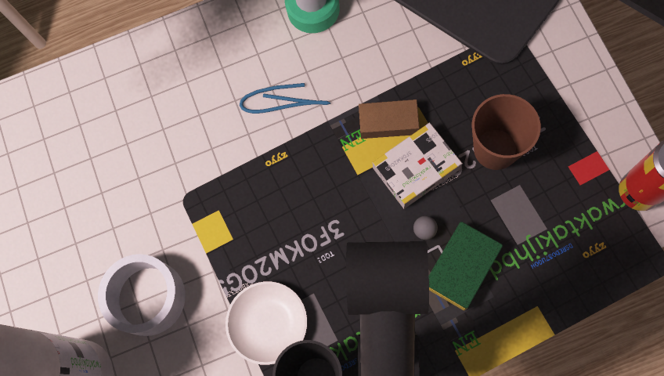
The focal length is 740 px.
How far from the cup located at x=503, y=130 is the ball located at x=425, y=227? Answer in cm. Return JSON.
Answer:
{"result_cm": 17.1}
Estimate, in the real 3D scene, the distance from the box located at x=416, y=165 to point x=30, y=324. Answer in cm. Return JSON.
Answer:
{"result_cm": 53.1}
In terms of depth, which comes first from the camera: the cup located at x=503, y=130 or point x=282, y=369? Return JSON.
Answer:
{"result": "point x=282, y=369"}
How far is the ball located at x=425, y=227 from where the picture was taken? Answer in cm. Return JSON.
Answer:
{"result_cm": 91.1}
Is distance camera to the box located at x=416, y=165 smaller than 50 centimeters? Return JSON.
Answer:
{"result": false}
